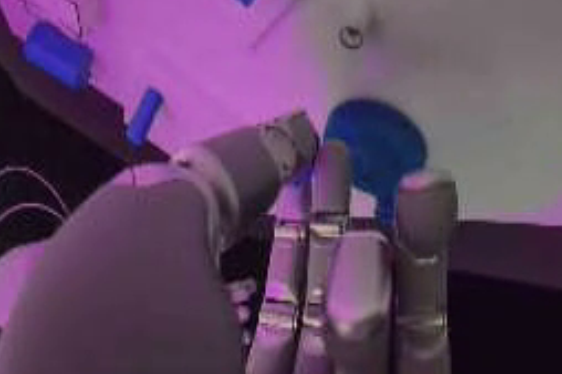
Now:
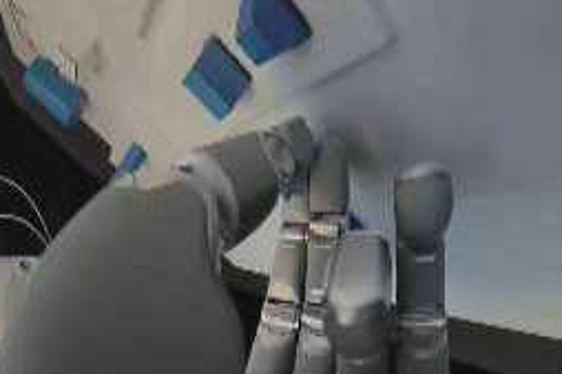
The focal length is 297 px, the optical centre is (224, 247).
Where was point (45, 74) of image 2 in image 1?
[45, 37]
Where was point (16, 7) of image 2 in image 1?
out of view
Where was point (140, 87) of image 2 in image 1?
[149, 14]
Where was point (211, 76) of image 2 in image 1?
out of view
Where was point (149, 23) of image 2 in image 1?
out of view
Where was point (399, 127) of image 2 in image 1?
out of view
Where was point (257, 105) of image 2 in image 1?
out of view
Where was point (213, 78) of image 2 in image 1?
out of view
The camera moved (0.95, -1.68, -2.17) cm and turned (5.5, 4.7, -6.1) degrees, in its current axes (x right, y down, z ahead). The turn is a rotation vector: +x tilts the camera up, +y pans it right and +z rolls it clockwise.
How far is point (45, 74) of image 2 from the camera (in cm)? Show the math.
In image 1: (45, 37)
Lens distortion: too large to triangulate
Depth by eye ≈ 22.9 cm
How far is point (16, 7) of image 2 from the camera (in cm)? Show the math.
In image 1: out of view, so can't triangulate
Depth by eye ≈ 15.8 cm
